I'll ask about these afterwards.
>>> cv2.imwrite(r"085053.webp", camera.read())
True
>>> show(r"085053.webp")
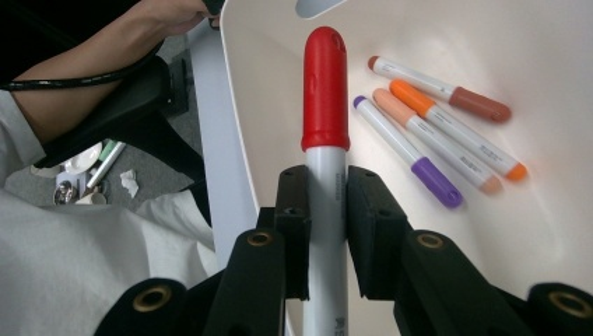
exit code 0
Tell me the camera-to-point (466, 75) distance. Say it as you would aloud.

Twenty-seven centimetres

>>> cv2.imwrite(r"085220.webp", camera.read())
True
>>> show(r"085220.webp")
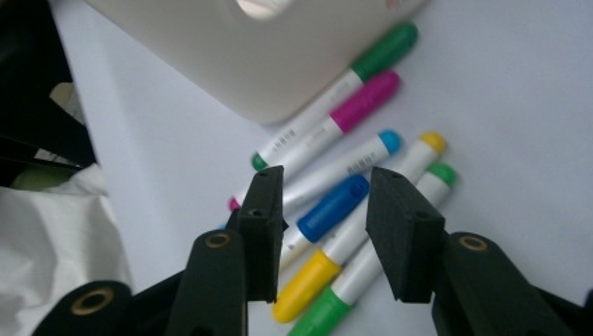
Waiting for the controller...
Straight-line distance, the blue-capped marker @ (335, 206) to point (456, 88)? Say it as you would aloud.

Ten centimetres

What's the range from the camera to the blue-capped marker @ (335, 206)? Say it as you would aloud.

Eighteen centimetres

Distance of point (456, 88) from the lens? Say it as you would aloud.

Eighteen centimetres

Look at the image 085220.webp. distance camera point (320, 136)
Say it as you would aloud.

Nineteen centimetres

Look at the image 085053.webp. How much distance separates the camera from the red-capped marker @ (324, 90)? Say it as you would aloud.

Ten centimetres

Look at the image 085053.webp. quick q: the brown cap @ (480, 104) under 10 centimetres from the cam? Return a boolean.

False

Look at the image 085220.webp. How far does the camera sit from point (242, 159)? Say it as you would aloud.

Twenty-two centimetres

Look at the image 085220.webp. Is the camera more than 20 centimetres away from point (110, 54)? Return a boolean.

True

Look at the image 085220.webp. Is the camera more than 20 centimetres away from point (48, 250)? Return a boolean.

True

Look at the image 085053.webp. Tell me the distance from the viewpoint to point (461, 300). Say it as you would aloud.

Five centimetres

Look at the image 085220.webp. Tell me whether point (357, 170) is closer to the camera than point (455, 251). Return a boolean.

False

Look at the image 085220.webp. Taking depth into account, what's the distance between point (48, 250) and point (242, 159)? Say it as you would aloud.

Twenty-seven centimetres

